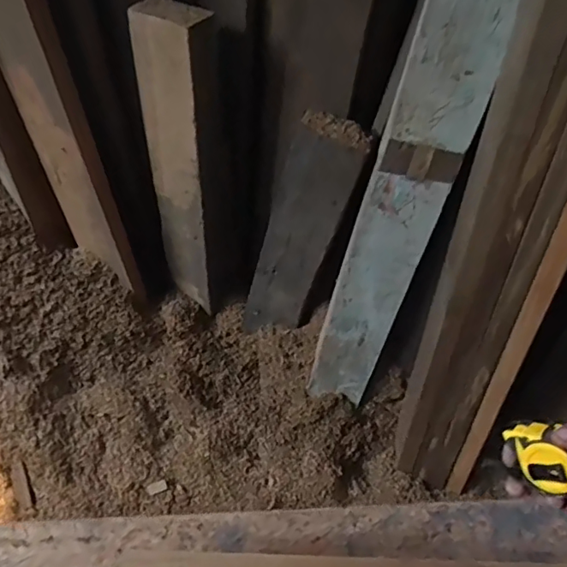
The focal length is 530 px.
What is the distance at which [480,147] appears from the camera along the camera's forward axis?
747 mm

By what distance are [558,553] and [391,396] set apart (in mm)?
515

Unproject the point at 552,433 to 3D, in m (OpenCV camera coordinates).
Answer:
(0.261, 0.146, 0.514)

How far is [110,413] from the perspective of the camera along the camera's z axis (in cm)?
112.7

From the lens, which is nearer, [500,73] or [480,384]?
[500,73]

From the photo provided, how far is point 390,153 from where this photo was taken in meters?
0.809

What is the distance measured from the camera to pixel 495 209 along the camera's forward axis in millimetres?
735

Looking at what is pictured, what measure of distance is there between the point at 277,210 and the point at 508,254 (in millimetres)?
414

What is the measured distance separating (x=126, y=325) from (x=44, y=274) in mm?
198

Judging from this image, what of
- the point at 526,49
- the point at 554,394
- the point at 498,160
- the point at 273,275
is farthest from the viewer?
the point at 554,394

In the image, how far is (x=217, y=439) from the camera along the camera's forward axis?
1139 mm

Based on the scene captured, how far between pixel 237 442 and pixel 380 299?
45.0 cm

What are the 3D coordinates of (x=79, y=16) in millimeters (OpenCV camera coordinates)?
(-326, -426, 848)

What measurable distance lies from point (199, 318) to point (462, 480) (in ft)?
2.180

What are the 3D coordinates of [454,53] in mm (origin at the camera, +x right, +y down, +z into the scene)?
(225, -302, 699)

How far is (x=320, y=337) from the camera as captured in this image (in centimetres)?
109.6

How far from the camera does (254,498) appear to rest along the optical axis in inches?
43.42

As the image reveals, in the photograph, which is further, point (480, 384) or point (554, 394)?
point (554, 394)

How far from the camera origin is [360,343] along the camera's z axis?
1.076 meters

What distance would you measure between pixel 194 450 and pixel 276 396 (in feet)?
0.699

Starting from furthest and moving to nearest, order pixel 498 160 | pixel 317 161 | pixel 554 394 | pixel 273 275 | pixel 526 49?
pixel 554 394 → pixel 273 275 → pixel 317 161 → pixel 498 160 → pixel 526 49

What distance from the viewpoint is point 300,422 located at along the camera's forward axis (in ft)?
3.853
